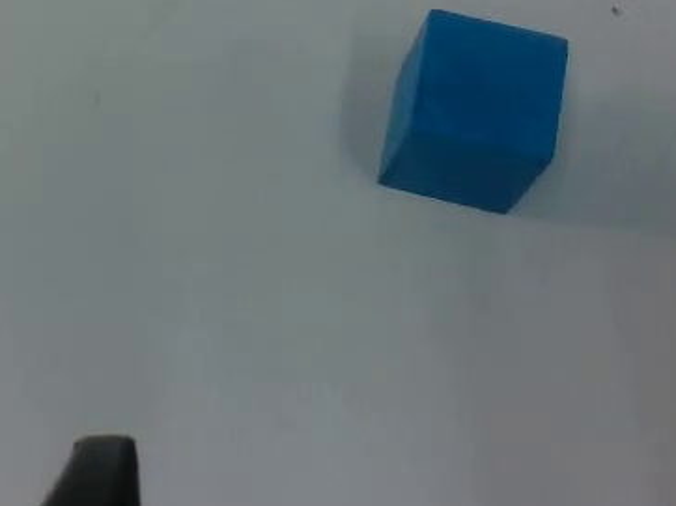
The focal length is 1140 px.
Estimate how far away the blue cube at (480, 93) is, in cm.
41.3
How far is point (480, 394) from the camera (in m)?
0.398
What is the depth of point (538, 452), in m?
0.391
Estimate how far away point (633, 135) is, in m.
0.442
